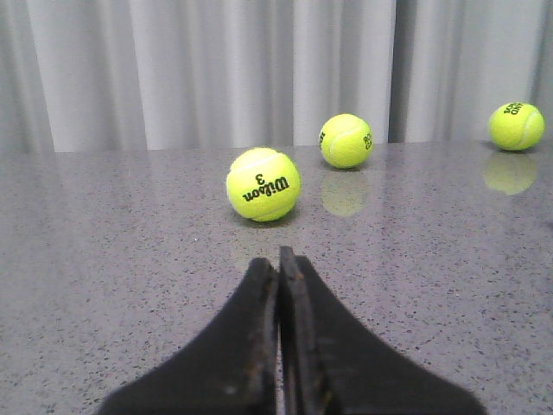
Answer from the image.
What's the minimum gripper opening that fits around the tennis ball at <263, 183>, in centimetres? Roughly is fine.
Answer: 7 centimetres
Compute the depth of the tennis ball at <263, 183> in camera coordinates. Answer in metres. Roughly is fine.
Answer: 0.36 metres
